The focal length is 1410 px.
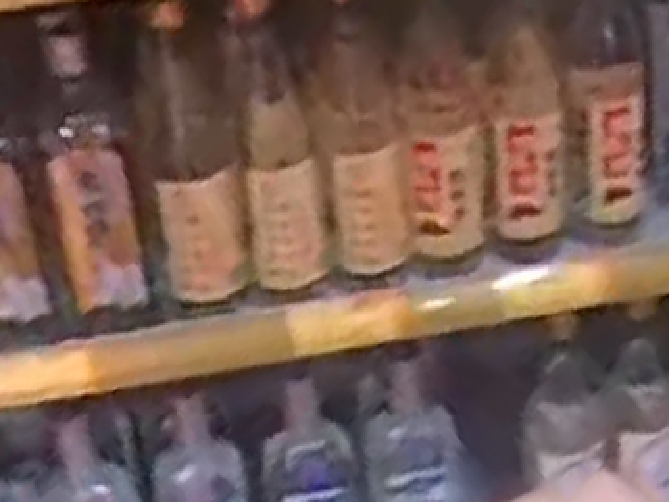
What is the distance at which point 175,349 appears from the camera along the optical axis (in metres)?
1.134

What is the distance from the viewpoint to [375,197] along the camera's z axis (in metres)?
1.114

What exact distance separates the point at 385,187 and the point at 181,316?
0.190 metres

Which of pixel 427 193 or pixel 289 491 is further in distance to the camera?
pixel 289 491

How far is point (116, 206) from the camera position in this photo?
106.4cm

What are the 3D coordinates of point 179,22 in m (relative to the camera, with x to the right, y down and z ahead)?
(-0.110, -0.162, 1.005)

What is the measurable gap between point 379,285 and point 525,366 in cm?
17.6

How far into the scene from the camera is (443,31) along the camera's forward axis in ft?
3.475

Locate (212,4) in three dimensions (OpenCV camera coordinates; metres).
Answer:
(-0.089, -0.179, 1.031)

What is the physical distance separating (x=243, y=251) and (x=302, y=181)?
0.071 metres

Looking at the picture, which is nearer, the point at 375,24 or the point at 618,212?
the point at 375,24

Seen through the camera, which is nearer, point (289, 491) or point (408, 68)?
point (408, 68)

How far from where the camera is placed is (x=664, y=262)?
1.218 meters

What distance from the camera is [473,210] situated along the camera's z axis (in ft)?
3.714

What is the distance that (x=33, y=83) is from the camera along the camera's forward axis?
40.72 inches

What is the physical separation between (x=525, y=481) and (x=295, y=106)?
0.456 meters

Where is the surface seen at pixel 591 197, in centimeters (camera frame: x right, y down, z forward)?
(21.2, -4.5, 116.2)

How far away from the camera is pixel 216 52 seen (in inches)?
41.16

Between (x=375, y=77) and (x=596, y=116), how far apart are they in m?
0.193

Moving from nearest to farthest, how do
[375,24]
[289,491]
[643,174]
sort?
[375,24] < [643,174] < [289,491]

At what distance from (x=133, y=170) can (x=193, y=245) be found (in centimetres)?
7.6

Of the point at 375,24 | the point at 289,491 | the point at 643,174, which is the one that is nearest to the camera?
the point at 375,24

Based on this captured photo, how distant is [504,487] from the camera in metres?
1.302
